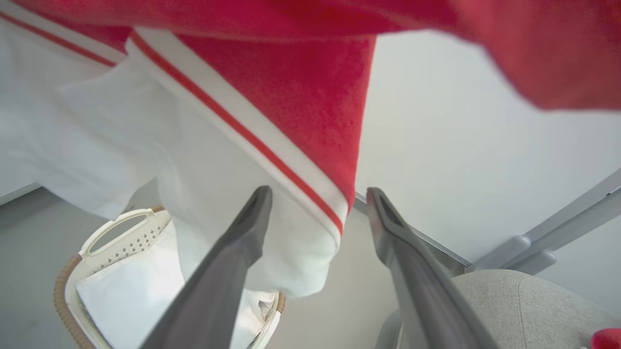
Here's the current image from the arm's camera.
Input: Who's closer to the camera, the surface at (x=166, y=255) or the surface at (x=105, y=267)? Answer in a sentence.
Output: The surface at (x=105, y=267) is closest.
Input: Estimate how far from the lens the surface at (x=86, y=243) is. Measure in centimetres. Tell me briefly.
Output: About 34.4 centimeters.
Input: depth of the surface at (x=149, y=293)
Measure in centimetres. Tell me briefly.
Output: Roughly 40.1 centimeters.
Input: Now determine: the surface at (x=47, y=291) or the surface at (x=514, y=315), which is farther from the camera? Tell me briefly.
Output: The surface at (x=47, y=291), I'd say.
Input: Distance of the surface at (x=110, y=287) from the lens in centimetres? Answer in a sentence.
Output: It's about 37.1 centimeters away.
